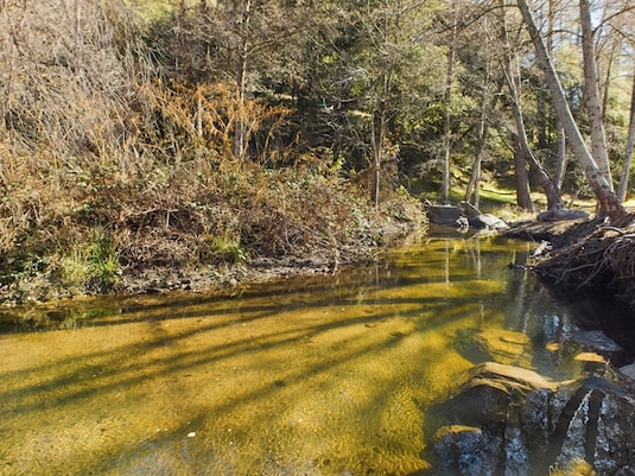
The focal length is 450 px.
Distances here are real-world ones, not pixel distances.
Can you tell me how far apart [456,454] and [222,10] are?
1169 centimetres

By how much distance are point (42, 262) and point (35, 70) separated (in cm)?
271

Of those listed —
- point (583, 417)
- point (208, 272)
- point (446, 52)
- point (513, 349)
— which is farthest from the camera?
point (446, 52)

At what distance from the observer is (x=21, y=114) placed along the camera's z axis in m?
6.67

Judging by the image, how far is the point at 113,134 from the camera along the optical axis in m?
7.33

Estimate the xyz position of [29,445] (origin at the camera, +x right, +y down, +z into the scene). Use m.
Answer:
(-1.95, 1.40, 3.10)

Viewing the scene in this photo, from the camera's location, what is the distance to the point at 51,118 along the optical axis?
671 centimetres

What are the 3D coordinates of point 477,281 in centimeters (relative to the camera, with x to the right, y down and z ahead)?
(280, 77, 778)

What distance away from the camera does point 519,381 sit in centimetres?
377

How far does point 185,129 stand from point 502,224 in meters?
11.3

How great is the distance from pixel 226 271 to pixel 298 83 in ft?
34.3

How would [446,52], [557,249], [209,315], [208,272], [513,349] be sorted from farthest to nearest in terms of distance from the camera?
1. [446,52]
2. [557,249]
3. [208,272]
4. [209,315]
5. [513,349]

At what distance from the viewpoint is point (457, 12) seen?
1211 centimetres

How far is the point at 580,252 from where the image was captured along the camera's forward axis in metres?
7.36

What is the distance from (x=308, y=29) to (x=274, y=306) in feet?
30.6

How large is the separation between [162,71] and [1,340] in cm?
658

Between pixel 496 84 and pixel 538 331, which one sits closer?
pixel 538 331

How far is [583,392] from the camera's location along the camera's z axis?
12.4 ft

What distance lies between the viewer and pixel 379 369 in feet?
14.1

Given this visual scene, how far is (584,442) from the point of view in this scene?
10.2 feet

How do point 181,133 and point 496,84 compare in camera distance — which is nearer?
point 181,133

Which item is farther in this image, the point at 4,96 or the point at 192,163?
the point at 192,163

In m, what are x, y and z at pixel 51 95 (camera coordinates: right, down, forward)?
(-3.95, -2.12, 6.73)
